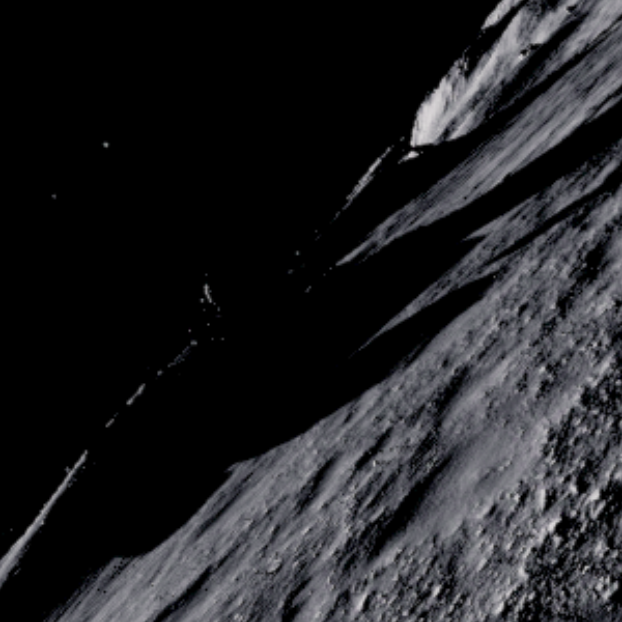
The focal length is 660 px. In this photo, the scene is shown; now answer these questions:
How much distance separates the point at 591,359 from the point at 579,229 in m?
3.80

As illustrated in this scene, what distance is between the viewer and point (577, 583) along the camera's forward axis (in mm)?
3231

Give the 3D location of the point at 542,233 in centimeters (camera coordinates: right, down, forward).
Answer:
(353, -119, 963)

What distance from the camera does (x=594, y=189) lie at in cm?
944

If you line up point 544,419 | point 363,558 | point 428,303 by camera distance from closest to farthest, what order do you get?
1. point 544,419
2. point 363,558
3. point 428,303

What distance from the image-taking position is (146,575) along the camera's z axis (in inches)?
448

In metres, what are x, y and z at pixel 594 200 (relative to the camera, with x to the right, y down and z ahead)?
(4.05, -1.59, 8.95)

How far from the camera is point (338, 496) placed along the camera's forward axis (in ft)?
23.4

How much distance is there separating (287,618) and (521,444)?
2.48 m

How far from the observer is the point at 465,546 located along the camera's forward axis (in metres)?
4.34

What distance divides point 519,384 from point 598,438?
1.67 metres

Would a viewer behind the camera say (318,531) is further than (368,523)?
Yes

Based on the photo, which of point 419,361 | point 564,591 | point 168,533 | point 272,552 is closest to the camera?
point 564,591

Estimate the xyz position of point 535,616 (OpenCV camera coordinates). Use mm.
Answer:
(1143, 1518, 3290)

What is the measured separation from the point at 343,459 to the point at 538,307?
2949 millimetres

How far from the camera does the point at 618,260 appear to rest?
631 centimetres

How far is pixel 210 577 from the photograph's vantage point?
8368 mm

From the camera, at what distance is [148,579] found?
433 inches

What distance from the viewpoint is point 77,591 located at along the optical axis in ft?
49.4

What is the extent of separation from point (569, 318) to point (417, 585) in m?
2.97

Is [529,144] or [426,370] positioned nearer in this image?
[426,370]

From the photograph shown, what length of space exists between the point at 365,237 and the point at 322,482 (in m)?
40.8

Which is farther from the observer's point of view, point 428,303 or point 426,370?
point 428,303
